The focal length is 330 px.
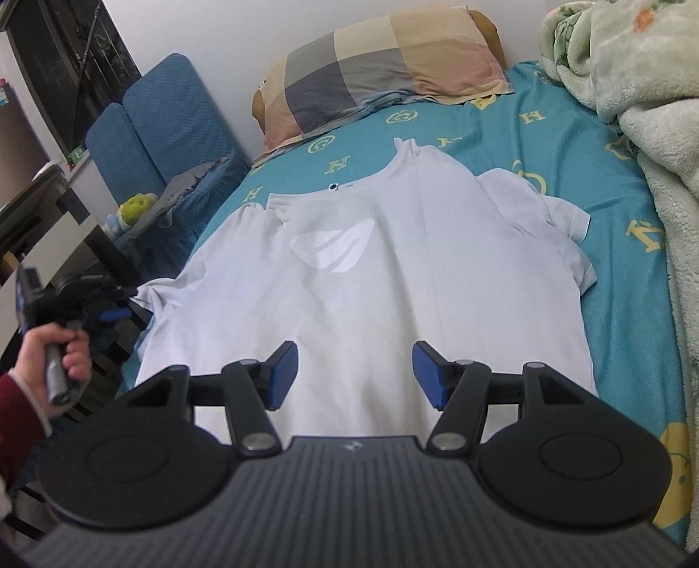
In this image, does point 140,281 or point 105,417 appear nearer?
point 105,417

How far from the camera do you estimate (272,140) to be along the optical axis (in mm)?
834

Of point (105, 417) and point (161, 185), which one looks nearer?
point (105, 417)

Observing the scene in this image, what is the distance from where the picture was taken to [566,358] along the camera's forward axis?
15.5 cm

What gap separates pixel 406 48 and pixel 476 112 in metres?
0.325

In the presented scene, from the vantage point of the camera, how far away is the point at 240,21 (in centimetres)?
84.2

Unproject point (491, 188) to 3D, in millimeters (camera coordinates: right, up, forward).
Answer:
(135, 83, 298)

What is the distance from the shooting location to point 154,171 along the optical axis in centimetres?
113.6

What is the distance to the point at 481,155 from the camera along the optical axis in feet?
1.403

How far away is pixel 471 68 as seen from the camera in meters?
0.637

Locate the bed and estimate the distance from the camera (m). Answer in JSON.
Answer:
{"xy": [620, 306], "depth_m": 0.188}

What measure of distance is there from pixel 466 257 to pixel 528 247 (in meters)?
0.051

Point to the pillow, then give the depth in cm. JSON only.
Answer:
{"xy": [375, 66], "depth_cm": 72.5}

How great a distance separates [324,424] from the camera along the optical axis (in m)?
0.197

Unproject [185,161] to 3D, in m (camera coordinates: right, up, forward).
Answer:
(-0.690, 0.445, 1.136)

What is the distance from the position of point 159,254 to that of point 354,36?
0.927 m

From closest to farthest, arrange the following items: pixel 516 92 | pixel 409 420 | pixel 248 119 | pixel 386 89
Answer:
1. pixel 409 420
2. pixel 516 92
3. pixel 386 89
4. pixel 248 119

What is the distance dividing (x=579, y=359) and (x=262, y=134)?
4.123 ft

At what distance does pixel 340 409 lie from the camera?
20.1cm
